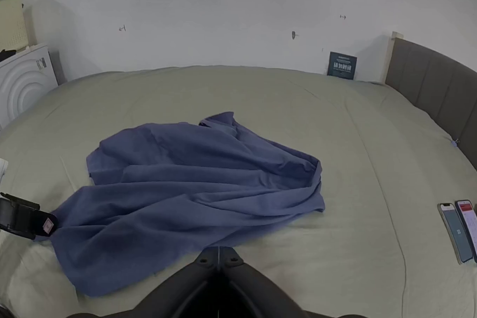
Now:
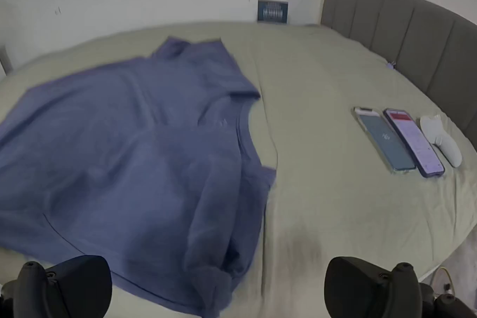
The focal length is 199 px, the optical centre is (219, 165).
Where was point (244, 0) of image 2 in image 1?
[317, 50]
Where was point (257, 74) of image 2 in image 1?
[374, 166]
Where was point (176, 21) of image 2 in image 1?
[251, 63]
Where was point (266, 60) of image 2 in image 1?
[374, 145]
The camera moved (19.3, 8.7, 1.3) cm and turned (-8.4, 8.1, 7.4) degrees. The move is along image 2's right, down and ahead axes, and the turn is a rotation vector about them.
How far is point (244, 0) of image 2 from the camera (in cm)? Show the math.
Match in image 1: (317, 50)
Lens distortion: too large to triangulate
Estimated depth ≈ 85.7 cm
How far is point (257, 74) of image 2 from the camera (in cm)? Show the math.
Match in image 1: (374, 166)
Lens distortion: too large to triangulate
Estimated depth ≈ 35.5 cm
